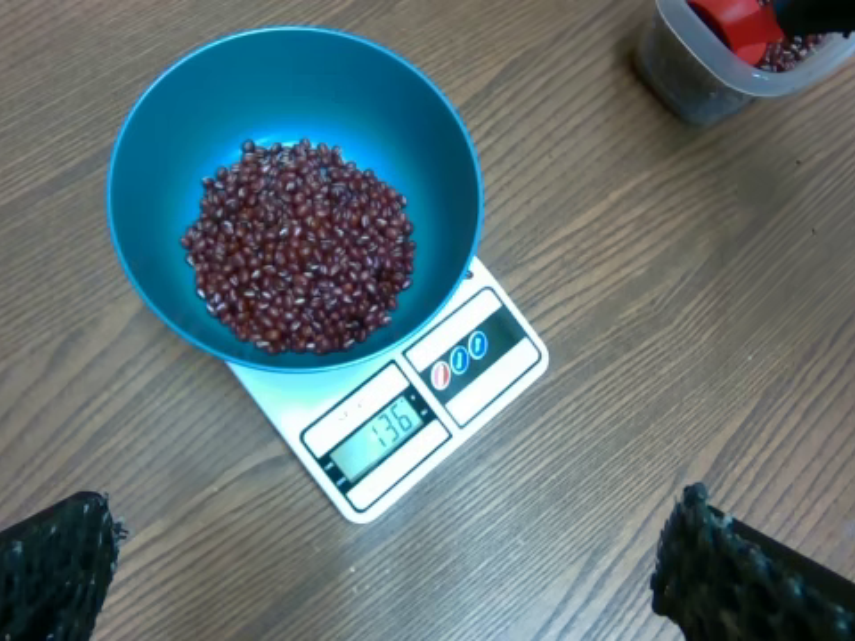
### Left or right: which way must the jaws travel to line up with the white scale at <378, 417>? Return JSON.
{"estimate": "left"}

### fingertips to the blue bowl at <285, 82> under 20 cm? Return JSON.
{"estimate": false}

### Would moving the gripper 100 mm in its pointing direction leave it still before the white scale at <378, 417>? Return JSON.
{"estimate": true}

